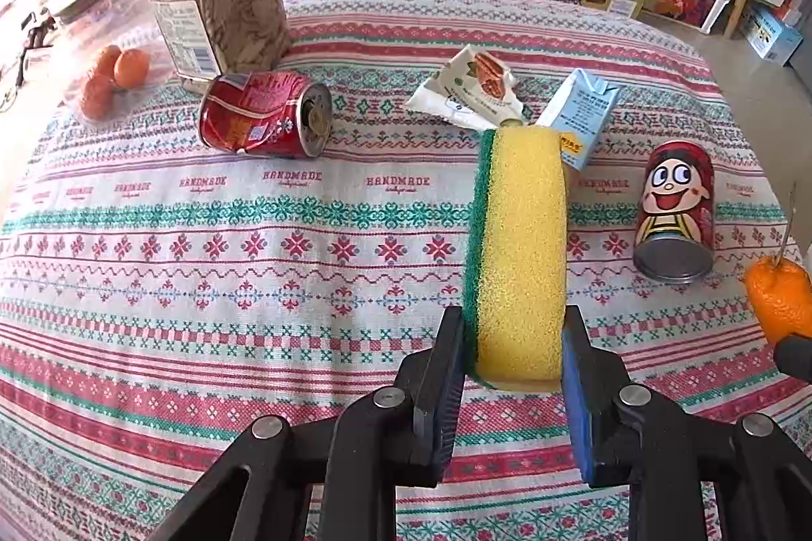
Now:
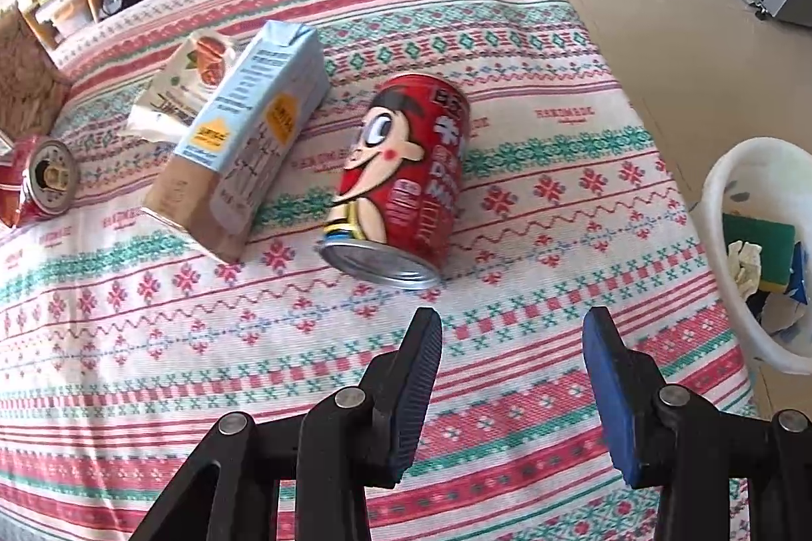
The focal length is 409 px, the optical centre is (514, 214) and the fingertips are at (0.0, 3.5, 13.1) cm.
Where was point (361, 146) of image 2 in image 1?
[670, 181]
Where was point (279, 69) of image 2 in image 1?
[604, 111]
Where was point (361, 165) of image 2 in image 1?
[677, 194]
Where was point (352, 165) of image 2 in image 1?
[667, 192]
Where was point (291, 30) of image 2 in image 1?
[602, 83]
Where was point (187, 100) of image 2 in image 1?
[471, 102]
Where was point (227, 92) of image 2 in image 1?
[569, 114]
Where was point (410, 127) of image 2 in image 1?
[700, 178]
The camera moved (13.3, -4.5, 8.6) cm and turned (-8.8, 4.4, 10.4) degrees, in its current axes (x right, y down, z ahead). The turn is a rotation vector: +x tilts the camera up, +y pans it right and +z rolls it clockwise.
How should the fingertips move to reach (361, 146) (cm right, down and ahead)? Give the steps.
In image 1: (670, 181)
Lens distortion: too large to triangulate
Estimated depth ≈ 15.5 cm
Right of the camera ≈ -6.2 cm
Down from the camera ≈ -2.7 cm
From the fingertips = (right, down, depth) − fingertips = (-6.2, -2.7, 15.5) − (0.0, 3.5, 13.1) = (-6.2, -6.2, 2.4) cm
Between the fingers? no
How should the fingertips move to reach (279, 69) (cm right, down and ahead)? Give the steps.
In image 1: (604, 111)
Lens distortion: too large to triangulate
Estimated depth ≈ 15.8 cm
Right of the camera ≈ -10.9 cm
Down from the camera ≈ -6.7 cm
From the fingertips = (right, down, depth) − fingertips = (-10.9, -6.7, 15.8) − (0.0, 3.5, 13.1) = (-10.9, -10.2, 2.7) cm
Between the fingers? no
